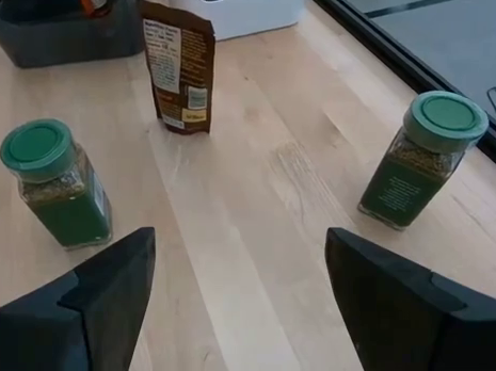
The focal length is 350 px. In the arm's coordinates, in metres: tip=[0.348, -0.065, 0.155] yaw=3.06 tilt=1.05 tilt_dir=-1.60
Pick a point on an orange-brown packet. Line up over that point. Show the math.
Orange-brown packet: pixel (178, 33)
Going straight down, the gripper lands at: (244, 358)
Error right in the picture ≈ -0.041 m
Error up in the picture ≈ 0.231 m
Picture right, in the arm's axes = (cos(yaw), sin(yaw)) = (cos(3.06), sin(3.06)) = (-0.997, 0.082)
Picture up, in the arm's axes = (-sin(yaw), cos(yaw)) = (-0.082, -0.997)
Move = error right × picture right + error up × picture up = -0.041 × (-0.997, 0.082) + 0.231 × (-0.082, -0.997) = (0.022, -0.234) m
New position = tip + move = (0.348, -0.065) + (0.022, -0.234) = (0.370, -0.299) m
Distance to move = √(0.022² + (-0.234)²) = 0.235 m
Lined up before the move (within 0.02 m)? 0.235 ≥ 0.02, so no
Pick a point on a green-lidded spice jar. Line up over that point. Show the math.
Green-lidded spice jar: pixel (444, 127)
Going straight down, the gripper lands at: (244, 358)
Error right in the picture ≈ 0.128 m
Error up in the picture ≈ 0.103 m
Picture right, in the arm's axes = (cos(yaw), sin(yaw)) = (cos(3.06), sin(3.06)) = (-0.997, 0.082)
Picture up, in the arm's axes = (-sin(yaw), cos(yaw)) = (-0.082, -0.997)
Move = error right × picture right + error up × picture up = 0.128 × (-0.997, 0.082) + 0.103 × (-0.082, -0.997) = (-0.136, -0.092) m
New position = tip + move = (0.348, -0.065) + (-0.136, -0.092) = (0.212, -0.157) m
Distance to move = √((-0.136)² + (-0.092)²) = 0.164 m
Lined up before the move (within 0.02 m)? 0.164 ≥ 0.02, so no
